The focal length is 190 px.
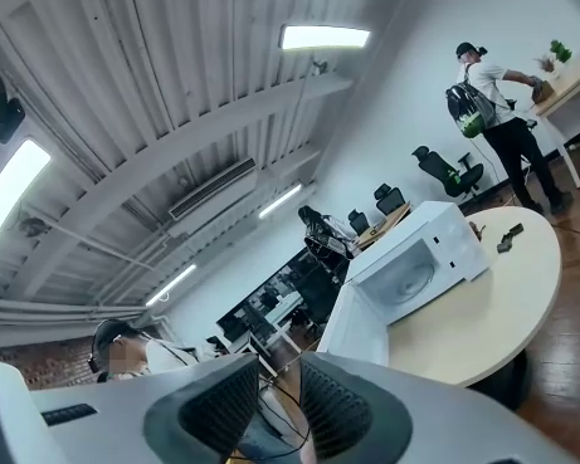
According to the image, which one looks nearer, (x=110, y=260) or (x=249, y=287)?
(x=110, y=260)

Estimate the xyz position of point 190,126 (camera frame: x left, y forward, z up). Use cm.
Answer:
(102.1, 177.4, 115.1)

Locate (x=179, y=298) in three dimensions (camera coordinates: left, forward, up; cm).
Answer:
(243.6, 359.4, -141.5)

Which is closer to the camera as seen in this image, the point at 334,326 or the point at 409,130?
the point at 334,326

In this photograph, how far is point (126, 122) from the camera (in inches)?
49.30

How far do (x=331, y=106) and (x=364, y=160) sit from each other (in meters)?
1.17

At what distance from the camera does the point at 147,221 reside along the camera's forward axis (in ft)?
7.74

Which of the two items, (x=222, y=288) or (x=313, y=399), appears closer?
(x=313, y=399)

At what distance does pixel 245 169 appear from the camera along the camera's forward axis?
2.76 m

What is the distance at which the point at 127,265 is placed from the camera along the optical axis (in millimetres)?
2331

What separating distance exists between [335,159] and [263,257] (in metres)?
2.65

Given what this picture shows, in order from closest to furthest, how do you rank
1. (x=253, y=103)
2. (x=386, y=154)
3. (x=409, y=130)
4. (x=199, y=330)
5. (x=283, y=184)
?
(x=253, y=103) → (x=409, y=130) → (x=386, y=154) → (x=199, y=330) → (x=283, y=184)

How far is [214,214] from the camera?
3058 millimetres

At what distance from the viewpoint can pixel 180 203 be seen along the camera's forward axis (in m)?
2.38

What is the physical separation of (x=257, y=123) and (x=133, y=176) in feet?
5.98

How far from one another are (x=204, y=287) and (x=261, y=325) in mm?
1499

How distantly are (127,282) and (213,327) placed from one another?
6.550 feet

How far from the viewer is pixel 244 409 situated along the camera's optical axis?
0.07 meters

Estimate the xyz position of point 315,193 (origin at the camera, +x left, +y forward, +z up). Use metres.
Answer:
(-0.665, 5.041, 1.037)

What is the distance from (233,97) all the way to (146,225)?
6.869ft

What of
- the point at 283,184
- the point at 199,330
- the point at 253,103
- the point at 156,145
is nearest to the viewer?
the point at 156,145

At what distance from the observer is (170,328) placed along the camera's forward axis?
3391mm

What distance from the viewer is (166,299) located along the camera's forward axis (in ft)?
10.79
